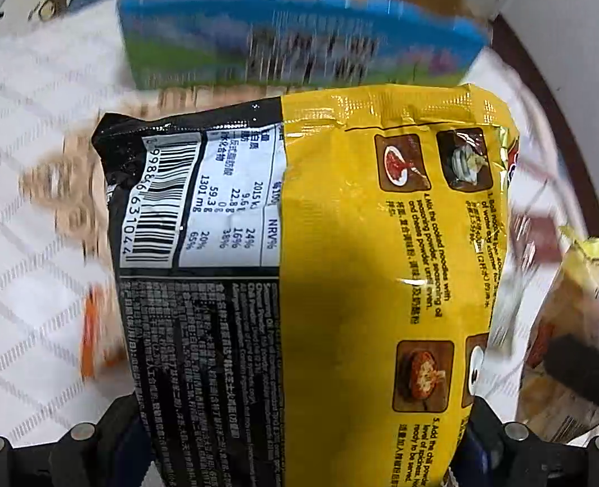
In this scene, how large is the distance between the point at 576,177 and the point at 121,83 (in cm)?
193.4

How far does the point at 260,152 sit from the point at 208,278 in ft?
0.104

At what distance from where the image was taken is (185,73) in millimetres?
263

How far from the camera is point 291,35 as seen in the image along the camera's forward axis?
24.2cm

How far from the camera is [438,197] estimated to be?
0.244ft

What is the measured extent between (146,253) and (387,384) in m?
0.059

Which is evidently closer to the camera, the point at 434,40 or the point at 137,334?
the point at 137,334

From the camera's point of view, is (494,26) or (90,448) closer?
(90,448)

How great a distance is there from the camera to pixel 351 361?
0.068 m

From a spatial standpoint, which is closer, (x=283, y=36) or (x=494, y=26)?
(x=283, y=36)

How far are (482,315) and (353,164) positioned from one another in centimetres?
4.4

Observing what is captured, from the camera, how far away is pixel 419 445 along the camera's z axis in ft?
0.217

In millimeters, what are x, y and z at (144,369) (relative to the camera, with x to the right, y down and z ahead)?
(-36, 29, 72)

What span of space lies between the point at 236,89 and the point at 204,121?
0.743 feet

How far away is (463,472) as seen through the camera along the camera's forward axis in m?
0.067

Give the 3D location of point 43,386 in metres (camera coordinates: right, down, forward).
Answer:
(-0.188, 0.101, 0.187)

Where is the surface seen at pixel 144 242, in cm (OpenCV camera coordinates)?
(-3.5, -0.1, 7.3)

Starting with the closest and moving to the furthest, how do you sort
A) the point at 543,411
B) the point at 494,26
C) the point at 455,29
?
the point at 543,411 < the point at 455,29 < the point at 494,26

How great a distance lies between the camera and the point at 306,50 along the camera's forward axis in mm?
259

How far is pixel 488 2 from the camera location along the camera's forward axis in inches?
62.17

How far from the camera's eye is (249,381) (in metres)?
0.069

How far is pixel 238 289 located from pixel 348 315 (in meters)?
0.023

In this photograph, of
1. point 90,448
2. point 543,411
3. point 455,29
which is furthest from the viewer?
point 455,29
